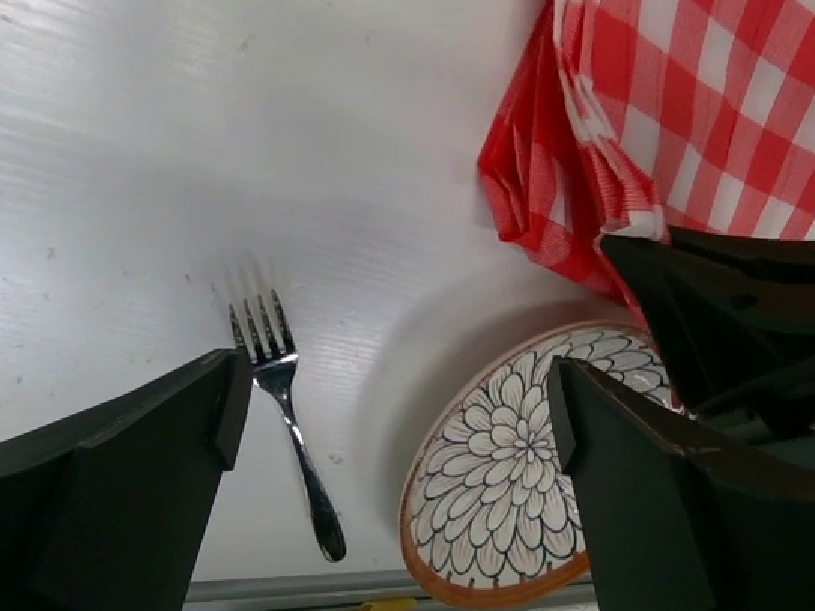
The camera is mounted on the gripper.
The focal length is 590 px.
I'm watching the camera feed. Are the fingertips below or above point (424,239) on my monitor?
below
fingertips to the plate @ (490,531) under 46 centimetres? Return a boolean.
true
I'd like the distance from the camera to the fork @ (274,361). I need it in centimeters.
28.4
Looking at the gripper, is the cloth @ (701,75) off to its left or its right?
right
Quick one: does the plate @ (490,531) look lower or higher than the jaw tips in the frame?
lower
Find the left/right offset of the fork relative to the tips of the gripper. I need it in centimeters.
left: 6.4
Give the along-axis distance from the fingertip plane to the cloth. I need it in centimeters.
20.6
